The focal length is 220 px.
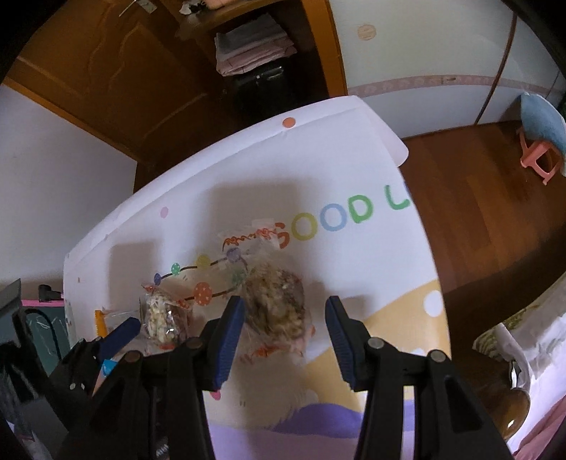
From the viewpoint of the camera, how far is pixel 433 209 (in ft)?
2.358

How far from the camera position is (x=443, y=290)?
0.634 metres

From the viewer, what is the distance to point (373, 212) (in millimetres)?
142

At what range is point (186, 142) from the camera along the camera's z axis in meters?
1.216

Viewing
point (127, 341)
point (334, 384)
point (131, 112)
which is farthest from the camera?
point (131, 112)

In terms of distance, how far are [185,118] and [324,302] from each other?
4.542ft

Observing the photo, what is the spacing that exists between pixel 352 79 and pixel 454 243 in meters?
0.691

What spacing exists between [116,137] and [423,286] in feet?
5.309

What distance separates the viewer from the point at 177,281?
0.595 ft

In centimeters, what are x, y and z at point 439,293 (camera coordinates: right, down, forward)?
(10.6, 4.1, 11.4)

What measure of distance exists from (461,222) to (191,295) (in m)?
0.944

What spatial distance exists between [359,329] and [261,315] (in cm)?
5.4

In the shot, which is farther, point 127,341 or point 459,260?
point 459,260

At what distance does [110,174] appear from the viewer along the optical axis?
1029 mm

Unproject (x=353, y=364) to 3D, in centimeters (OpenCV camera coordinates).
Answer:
(2.5, 4.6, 6.3)

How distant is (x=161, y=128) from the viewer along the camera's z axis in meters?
1.126

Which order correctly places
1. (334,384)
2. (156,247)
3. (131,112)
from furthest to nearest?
(131,112), (156,247), (334,384)

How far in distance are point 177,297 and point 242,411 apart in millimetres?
118

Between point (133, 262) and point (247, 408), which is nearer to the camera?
point (247, 408)

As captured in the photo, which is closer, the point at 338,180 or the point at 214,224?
the point at 338,180

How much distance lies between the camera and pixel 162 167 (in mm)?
1233

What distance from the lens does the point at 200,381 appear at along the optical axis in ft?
0.192

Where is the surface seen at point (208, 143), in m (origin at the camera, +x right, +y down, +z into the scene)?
(-0.426, -0.502, 1.138)
